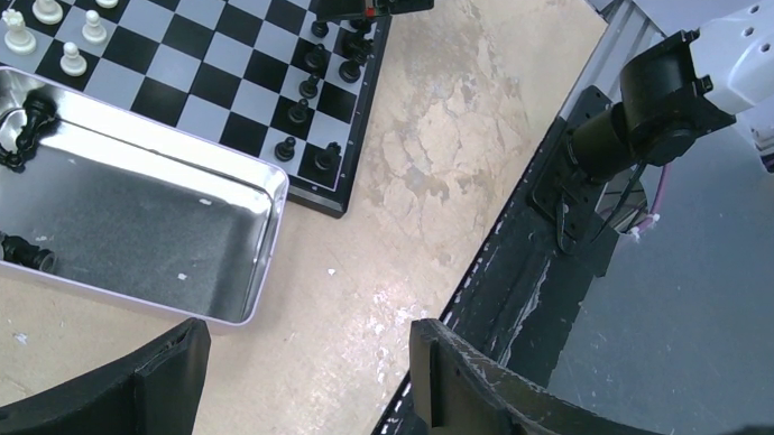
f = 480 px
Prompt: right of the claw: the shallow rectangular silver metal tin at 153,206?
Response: Nope

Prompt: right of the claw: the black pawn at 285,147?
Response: Nope

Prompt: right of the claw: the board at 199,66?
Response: Nope

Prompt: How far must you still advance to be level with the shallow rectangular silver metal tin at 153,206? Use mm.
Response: 170 millimeters

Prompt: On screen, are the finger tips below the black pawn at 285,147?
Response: Yep

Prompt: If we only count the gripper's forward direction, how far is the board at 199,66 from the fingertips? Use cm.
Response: 26.9 centimeters

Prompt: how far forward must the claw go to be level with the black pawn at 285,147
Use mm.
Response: 218 millimeters

